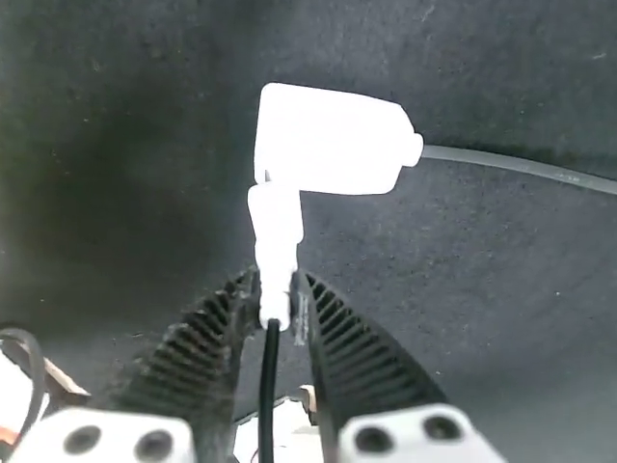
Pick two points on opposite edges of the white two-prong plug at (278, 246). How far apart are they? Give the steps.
Physical span ≈ 4.4 cm
Opposite edges: (272, 182), (287, 328)
Span in the image = sqrt((287 - 272)^2 + (328 - 182)^2) = 147 px
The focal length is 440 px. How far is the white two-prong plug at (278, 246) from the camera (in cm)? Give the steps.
Distance from the camera = focal length * physical span / span in the image = 440 * 4.4 / 147 = 13.2 cm
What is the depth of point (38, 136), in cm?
16.1
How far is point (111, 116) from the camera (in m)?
0.155
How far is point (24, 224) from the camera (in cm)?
18.6
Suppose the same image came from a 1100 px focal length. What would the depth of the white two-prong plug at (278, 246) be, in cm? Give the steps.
Distance from the camera = focal length * physical span / span in the image = 1100 * 4.4 / 147 = 32.9 cm
